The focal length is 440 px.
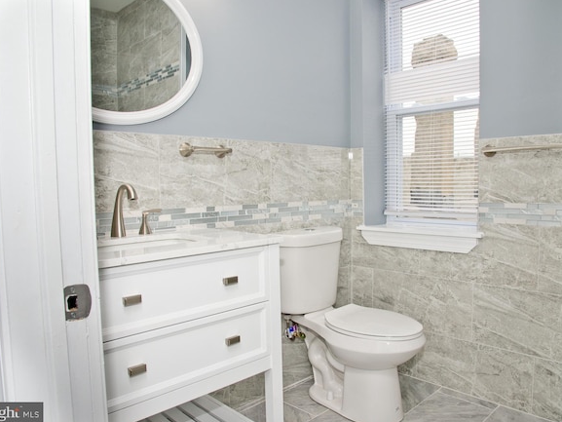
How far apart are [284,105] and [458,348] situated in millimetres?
1528

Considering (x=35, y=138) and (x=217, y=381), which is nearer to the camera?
(x=35, y=138)

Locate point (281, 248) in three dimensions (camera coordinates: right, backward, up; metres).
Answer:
(0.00, -2.12, -0.18)

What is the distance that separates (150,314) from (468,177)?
1869mm

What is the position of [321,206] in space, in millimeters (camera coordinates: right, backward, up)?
(231, -2476, 28)

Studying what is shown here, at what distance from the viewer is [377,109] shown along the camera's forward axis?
265cm

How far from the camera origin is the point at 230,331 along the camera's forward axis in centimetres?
144

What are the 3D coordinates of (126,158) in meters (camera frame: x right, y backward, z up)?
(-0.59, -1.68, 0.20)

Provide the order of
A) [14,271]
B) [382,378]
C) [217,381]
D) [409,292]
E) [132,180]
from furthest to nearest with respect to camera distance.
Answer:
[409,292]
[382,378]
[132,180]
[217,381]
[14,271]

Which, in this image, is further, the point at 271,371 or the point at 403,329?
the point at 403,329

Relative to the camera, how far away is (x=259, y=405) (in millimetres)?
2122

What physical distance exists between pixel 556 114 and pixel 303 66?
1227 millimetres

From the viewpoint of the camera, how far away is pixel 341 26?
2.55 m

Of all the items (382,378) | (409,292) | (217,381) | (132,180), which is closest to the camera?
(217,381)

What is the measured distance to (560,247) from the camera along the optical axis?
6.28 ft

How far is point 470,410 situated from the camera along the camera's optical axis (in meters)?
2.11

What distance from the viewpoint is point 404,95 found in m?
2.60

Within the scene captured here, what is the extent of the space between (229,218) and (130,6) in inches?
37.6

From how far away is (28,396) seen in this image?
0.73 metres

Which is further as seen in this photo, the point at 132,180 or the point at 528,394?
the point at 528,394

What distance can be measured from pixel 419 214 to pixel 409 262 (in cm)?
33

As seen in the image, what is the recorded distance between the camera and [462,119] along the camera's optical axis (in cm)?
242

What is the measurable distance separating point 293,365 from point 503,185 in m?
1.41
